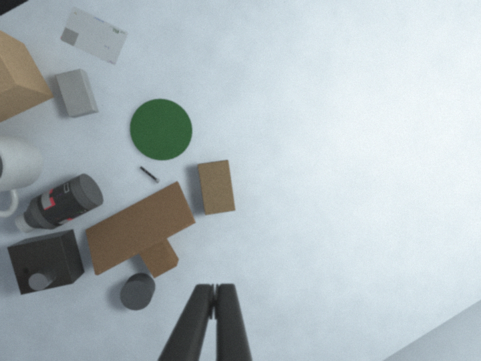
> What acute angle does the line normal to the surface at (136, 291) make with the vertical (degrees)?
0
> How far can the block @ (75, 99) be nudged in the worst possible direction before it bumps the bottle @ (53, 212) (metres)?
0.09
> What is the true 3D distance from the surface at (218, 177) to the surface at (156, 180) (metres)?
0.10
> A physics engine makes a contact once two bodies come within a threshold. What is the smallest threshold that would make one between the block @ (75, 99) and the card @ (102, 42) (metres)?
0.03
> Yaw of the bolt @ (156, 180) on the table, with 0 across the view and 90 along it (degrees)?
41
